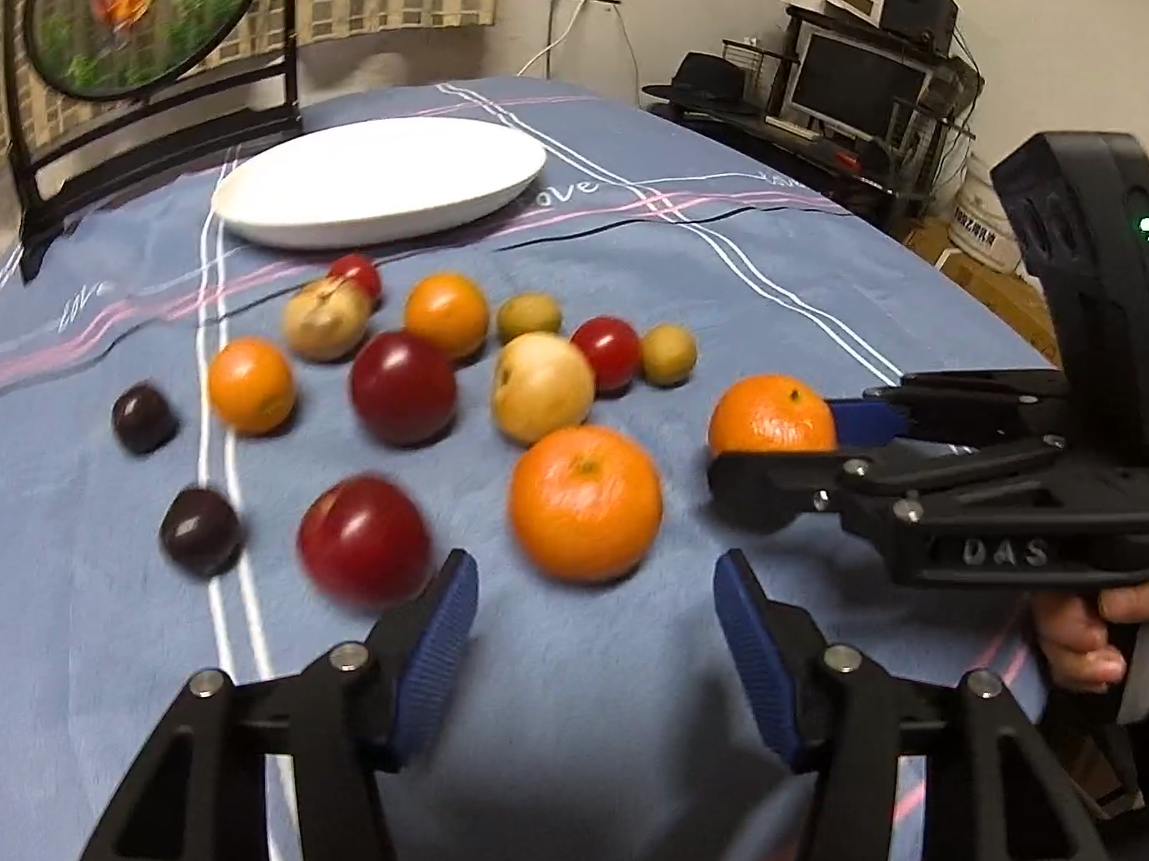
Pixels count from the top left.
Q1. Teleop here, how wide is the orange near (586, 501) so I can set the jaws? [m]
A1. approximately 0.042 m

Q2. checking depth order, the white plate or the monitor nearer the camera?
A2. the white plate

